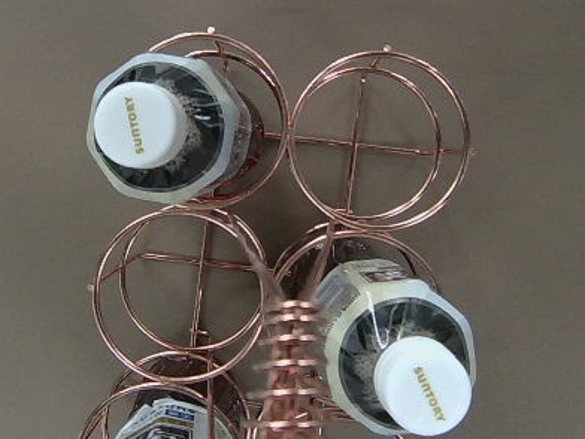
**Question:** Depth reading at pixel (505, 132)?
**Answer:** roughly 0.449 m

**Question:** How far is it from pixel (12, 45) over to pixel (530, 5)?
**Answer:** roughly 0.333 m

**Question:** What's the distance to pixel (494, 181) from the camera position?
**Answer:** roughly 0.451 m

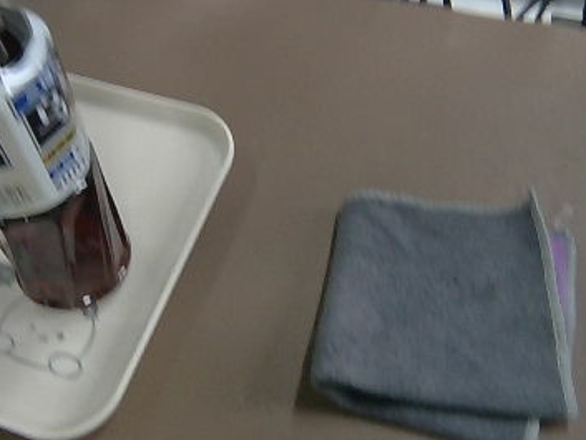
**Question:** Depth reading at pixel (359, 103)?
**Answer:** roughly 0.556 m

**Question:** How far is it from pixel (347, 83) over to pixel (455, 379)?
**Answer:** roughly 0.243 m

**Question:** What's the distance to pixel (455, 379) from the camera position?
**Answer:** roughly 0.418 m

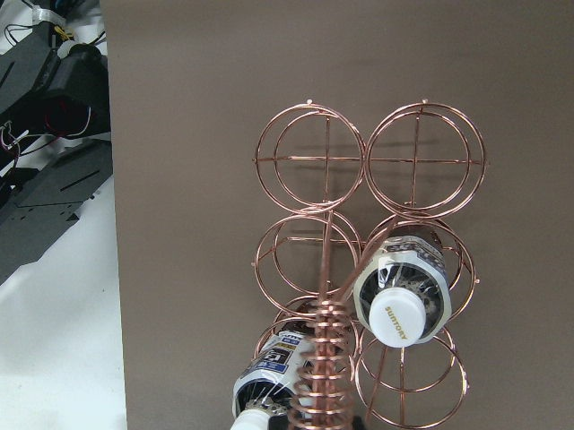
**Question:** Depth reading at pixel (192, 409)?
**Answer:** roughly 0.495 m

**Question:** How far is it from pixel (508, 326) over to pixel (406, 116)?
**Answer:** roughly 0.242 m

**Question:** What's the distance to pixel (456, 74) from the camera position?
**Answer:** roughly 0.422 m

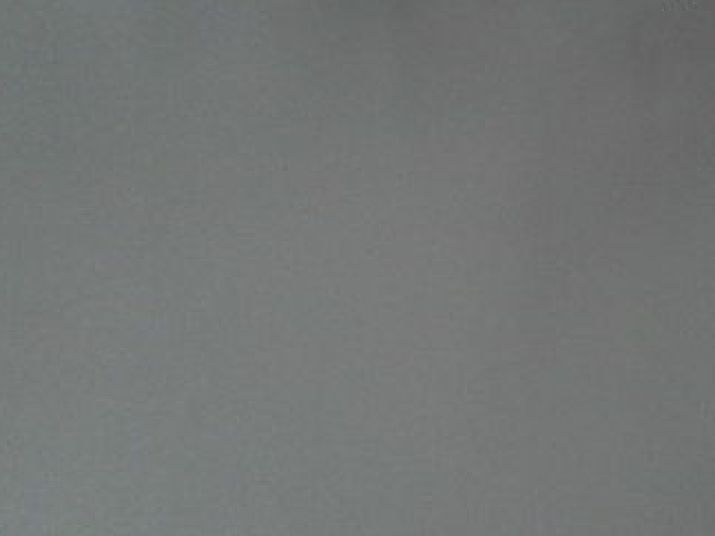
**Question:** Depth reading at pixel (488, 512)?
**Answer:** roughly 0.361 m

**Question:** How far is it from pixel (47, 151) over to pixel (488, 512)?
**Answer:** roughly 0.199 m

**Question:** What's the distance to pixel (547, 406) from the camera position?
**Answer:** roughly 0.358 m

